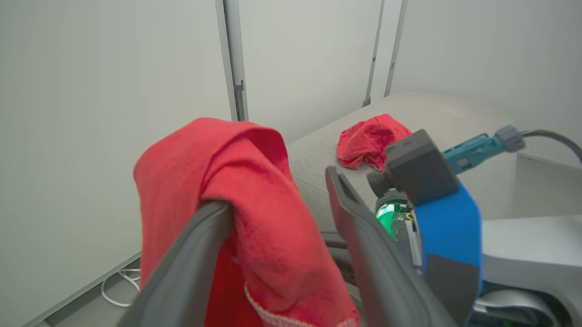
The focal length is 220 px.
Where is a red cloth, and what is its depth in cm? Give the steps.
Location: (366, 139)
Edges: (350, 167), (389, 116)
Size in the image = √((389 - 350)² + (167 - 116)²) = 64 px
Physical size ≈ 15.0 cm
Distance from the camera = focal length · physical size / size in the image = 220 · 15.0 / 64 = 51.6 cm
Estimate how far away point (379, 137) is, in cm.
49.7
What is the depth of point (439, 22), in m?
1.102
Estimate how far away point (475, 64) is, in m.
1.064
